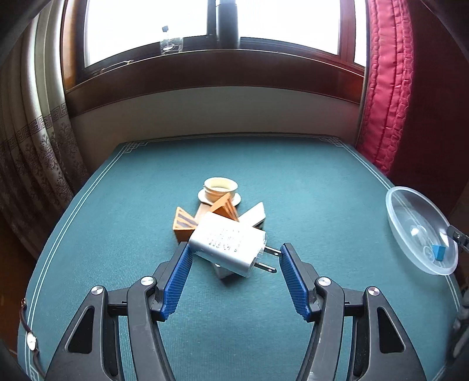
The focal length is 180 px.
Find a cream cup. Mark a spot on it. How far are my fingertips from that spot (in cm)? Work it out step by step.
Where the fingertips would meet: pixel (234, 245), depth ≈ 13.1 cm
Cream cup: pixel (217, 187), depth ≈ 27.0 cm
Ahead = object depth − fingertip depth = 27.0 − 13.1 = 13.9 cm
Right of the fingertips ≈ -2.6 cm
Down from the fingertips ≈ -5.2 cm
Straight-line distance = √(ahead² + right² + down²) = √(13.9² + (-2.6)² + (-5.2)²) = 15.1 cm
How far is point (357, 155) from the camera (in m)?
0.446
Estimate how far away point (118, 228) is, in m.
0.239
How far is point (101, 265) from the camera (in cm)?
18.5
